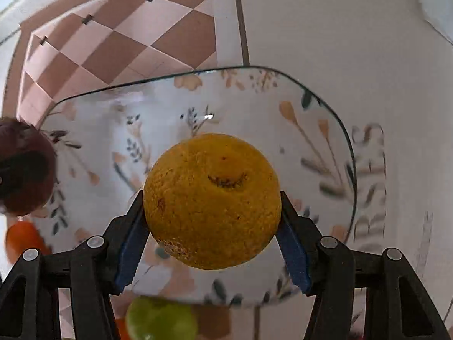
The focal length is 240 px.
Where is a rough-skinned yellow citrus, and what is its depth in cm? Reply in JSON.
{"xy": [212, 200], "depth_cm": 7.7}
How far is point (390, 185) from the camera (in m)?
0.14
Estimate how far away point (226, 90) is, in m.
0.16
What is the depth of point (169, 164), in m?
0.09
